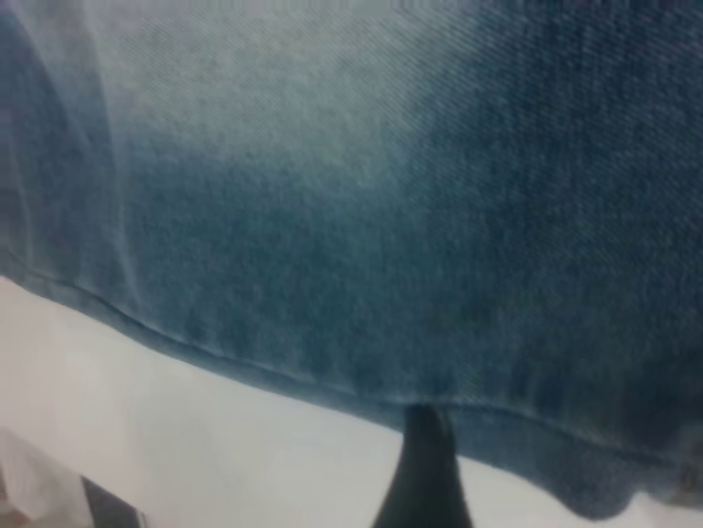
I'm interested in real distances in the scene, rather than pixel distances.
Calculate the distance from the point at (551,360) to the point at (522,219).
32 millimeters
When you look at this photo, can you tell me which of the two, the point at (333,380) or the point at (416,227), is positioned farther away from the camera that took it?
the point at (333,380)
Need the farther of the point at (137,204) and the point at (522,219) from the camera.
the point at (137,204)
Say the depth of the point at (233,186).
178 millimeters
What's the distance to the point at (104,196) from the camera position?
216 millimeters
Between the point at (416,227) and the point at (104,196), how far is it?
117 millimeters
